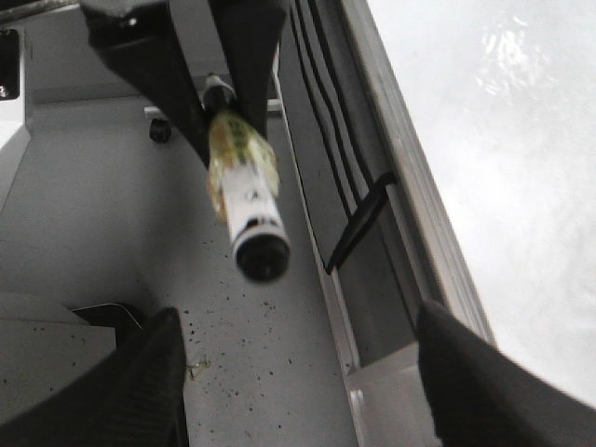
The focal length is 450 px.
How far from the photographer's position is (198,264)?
3.746 feet

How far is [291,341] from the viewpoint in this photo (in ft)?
3.550

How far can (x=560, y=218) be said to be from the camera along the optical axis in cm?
24.8

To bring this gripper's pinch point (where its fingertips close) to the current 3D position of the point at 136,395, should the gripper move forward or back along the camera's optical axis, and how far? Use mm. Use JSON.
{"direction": "back", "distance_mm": 37}

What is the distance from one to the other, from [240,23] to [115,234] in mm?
1104

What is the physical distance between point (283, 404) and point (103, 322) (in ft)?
1.385

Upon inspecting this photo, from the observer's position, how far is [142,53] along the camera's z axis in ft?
0.445

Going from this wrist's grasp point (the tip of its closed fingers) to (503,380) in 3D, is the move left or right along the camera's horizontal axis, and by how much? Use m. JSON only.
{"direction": "right", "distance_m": 0.033}

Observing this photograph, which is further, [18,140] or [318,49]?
[318,49]

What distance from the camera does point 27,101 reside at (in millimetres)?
403

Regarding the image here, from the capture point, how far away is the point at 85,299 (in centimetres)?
105.1

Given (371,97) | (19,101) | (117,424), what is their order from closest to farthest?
(117,424) < (371,97) < (19,101)

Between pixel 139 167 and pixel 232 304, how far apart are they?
464mm

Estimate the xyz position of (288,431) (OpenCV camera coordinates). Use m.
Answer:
(-0.029, 0.470, 0.991)

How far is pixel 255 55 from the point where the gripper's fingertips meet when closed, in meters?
0.092

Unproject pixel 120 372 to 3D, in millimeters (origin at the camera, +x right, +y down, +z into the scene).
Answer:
(-32, 28, 81)

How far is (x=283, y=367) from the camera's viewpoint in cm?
105.1

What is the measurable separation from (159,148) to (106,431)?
1.286 m

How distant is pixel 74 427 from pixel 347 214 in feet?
1.597

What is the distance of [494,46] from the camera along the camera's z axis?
0.292 m

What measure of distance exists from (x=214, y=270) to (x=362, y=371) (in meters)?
0.633

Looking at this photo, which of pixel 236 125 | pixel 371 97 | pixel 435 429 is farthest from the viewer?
pixel 371 97

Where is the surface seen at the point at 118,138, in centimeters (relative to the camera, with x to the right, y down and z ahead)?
(-50.9, -21.0, 127.6)

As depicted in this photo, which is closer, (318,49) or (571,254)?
(571,254)

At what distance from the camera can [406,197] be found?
317 mm

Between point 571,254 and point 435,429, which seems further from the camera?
point 571,254

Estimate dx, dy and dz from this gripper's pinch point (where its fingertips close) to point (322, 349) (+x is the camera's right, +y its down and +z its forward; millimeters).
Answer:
(49, 290, 965)
